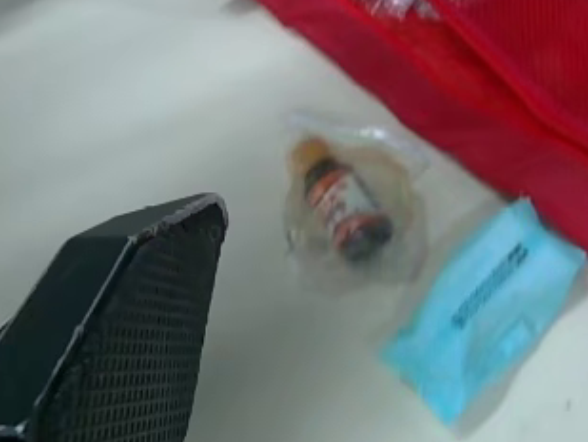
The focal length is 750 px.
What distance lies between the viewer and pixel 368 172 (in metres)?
0.360

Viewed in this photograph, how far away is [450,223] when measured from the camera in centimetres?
34.2

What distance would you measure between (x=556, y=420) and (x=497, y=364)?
3.1 cm

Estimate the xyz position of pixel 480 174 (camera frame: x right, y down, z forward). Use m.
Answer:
(0.091, -0.023, 0.356)

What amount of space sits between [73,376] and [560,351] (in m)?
0.274

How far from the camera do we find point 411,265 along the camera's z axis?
1.083 ft

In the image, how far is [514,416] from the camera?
0.944 ft

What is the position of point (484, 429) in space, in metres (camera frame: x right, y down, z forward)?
(0.074, 0.081, 0.285)

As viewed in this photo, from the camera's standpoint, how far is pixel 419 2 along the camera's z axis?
1.349 ft

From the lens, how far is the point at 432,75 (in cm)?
38.7

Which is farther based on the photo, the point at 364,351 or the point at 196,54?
the point at 196,54

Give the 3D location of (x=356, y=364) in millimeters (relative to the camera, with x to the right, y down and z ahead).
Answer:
(26, 58, 304)

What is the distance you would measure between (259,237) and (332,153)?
5.7cm

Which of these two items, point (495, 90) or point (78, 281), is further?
point (495, 90)

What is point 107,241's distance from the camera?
0.080 meters

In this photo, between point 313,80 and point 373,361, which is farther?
point 313,80

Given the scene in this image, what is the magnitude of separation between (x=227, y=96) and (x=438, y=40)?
119 mm

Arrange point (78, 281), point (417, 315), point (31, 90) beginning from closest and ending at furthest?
point (78, 281)
point (417, 315)
point (31, 90)

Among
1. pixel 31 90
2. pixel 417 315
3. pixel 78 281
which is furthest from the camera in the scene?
pixel 31 90

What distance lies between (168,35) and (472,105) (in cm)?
17.2

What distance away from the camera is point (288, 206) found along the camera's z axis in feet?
1.145

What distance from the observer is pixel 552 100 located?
37.1cm

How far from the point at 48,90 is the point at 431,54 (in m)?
0.200
